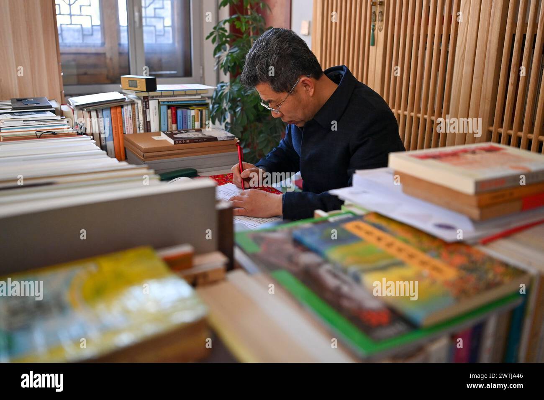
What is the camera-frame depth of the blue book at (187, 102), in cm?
251.2
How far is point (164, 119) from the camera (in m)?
2.498
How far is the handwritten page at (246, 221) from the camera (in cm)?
174.3
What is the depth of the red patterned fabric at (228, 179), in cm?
218.0
